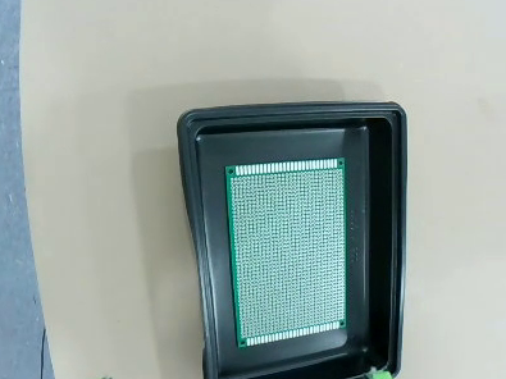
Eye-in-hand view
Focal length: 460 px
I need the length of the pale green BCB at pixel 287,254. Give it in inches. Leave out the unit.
4.7
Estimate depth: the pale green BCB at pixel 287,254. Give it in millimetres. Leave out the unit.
296
